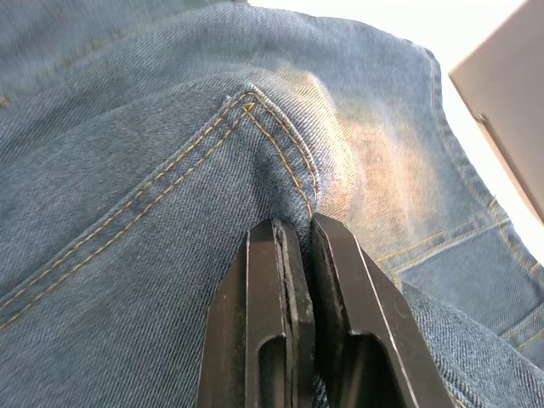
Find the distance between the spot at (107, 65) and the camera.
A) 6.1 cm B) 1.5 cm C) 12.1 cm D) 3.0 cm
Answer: C
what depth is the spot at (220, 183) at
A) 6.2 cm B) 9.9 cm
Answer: B
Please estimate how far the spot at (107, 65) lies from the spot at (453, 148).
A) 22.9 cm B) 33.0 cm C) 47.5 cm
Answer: A
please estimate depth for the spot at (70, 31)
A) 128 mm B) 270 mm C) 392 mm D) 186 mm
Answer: A
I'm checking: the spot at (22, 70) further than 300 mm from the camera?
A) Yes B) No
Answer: B
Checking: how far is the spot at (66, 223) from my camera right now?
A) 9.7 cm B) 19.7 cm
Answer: A
